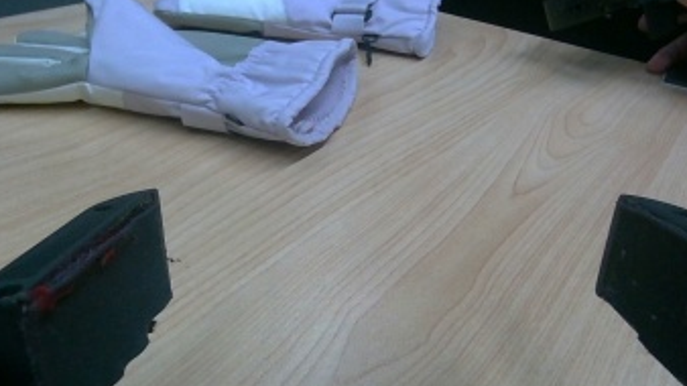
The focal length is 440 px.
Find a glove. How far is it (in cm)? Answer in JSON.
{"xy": [273, 96], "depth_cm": 22.2}
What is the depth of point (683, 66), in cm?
33.5
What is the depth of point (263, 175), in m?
0.221
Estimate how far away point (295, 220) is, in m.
0.195
